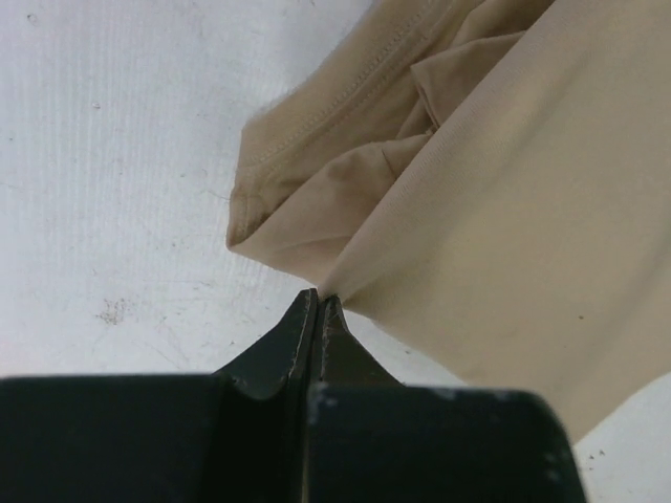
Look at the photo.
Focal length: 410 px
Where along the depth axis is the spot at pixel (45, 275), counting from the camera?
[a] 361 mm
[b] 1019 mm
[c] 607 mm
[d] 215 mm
[d] 215 mm
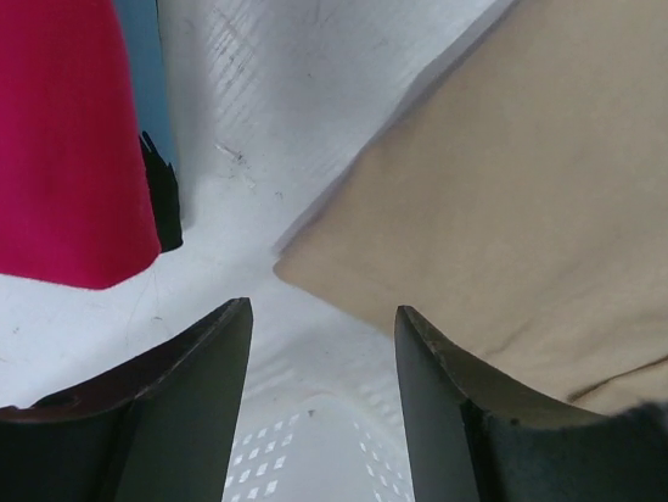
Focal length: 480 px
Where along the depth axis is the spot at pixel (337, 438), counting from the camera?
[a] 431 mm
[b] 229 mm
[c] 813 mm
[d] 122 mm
[b] 229 mm
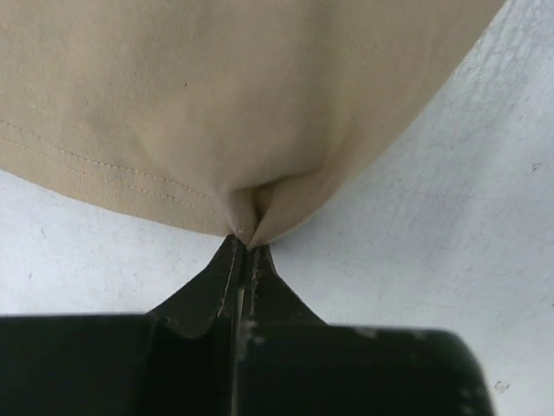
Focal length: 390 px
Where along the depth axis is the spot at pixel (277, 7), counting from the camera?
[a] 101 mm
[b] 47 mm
[a] 101 mm
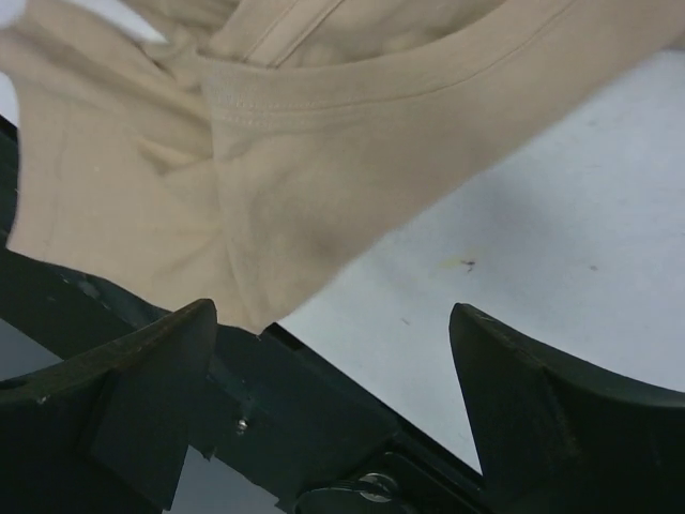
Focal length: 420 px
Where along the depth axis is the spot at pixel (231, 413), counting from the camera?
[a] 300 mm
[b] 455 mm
[a] 300 mm
